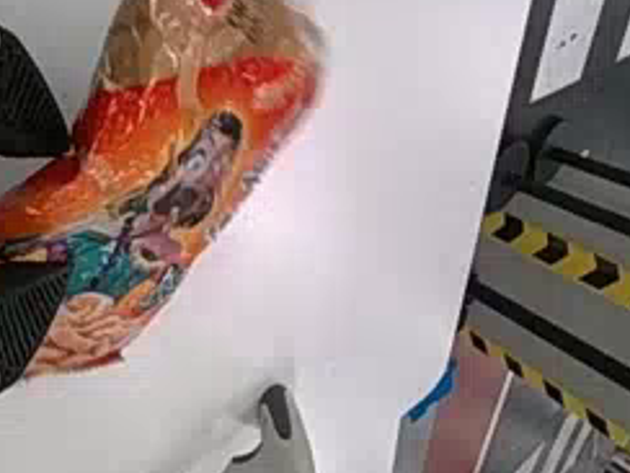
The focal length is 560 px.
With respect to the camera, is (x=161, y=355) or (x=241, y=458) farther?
(x=241, y=458)

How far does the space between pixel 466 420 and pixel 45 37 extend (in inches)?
155.12

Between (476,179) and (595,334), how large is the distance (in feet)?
6.346

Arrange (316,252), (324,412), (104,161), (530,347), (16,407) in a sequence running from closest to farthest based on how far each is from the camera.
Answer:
1. (104,161)
2. (16,407)
3. (316,252)
4. (324,412)
5. (530,347)

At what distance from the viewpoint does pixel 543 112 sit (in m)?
2.459

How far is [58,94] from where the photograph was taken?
0.242 metres

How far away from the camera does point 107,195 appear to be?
20.3cm

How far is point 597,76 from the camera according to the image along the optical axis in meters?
2.673

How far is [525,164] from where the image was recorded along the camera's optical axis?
2.468m

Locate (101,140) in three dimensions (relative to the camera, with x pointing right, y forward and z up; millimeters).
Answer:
(-78, 195, 35)

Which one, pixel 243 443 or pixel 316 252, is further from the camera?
pixel 243 443

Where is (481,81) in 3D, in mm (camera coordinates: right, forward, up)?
(141, 495, 133)

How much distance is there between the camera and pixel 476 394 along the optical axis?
372.0 centimetres

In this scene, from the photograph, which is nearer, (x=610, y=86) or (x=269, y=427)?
(x=269, y=427)

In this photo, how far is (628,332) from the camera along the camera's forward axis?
2183 mm

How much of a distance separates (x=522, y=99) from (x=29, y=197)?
2.321 meters

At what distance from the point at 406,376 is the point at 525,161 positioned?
199.1 cm

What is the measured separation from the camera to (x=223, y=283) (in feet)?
1.264

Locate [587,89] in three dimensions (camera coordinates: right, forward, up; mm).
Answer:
(1219, 2668, 671)

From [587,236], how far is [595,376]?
55.9cm

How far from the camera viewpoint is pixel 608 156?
3304 mm

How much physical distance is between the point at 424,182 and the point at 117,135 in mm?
353

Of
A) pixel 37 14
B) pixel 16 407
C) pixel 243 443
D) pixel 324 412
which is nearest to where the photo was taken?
pixel 37 14
